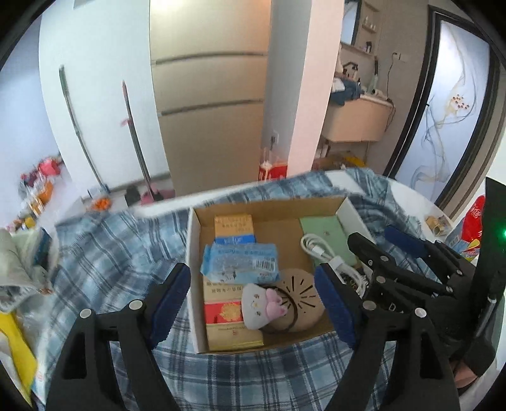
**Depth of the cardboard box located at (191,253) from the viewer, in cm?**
21.6 cm

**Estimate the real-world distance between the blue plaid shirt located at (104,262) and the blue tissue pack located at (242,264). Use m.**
0.194 m

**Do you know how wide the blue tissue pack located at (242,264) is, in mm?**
45 mm

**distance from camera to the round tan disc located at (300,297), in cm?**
20.9 cm

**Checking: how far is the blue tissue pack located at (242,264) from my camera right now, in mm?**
196 mm

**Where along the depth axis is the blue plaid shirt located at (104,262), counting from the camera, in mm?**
205 mm

